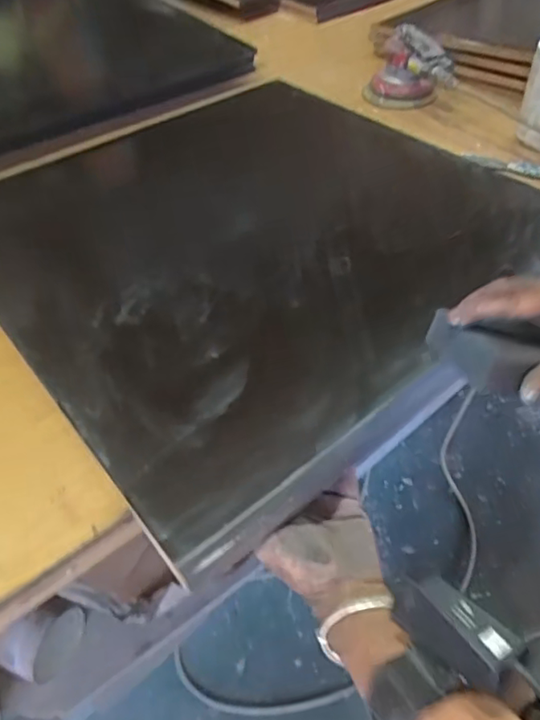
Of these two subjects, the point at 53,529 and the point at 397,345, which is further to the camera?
the point at 397,345

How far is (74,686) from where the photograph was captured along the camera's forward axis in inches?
31.71

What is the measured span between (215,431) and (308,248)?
245mm

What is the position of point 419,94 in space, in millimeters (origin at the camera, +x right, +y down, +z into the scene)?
(229, -408, 844)

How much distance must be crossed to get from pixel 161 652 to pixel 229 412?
579mm

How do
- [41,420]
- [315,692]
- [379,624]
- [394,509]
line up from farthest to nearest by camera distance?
[394,509] > [315,692] > [41,420] > [379,624]

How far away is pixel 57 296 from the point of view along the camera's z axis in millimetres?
559

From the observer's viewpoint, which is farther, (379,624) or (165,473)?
(165,473)

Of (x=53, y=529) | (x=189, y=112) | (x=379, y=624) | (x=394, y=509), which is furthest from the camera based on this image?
(x=394, y=509)

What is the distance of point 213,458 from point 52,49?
1303mm

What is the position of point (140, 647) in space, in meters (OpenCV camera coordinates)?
(-0.186, 0.412, 0.838)

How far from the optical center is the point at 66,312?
54.0 cm

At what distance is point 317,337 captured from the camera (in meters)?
0.51

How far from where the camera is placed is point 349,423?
1.440 feet

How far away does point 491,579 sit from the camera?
3.663 feet

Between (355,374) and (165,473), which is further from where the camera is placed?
(355,374)

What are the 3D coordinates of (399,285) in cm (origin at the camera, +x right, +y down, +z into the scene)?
(13.0, -7.5, 55.6)

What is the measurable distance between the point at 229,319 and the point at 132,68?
0.51 meters

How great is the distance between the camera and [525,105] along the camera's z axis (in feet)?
2.38

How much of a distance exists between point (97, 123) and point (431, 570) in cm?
100.2

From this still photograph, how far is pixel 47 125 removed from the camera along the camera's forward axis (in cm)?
79.3

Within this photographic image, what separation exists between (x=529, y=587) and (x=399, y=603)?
3.101 feet

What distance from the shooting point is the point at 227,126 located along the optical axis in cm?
83.1
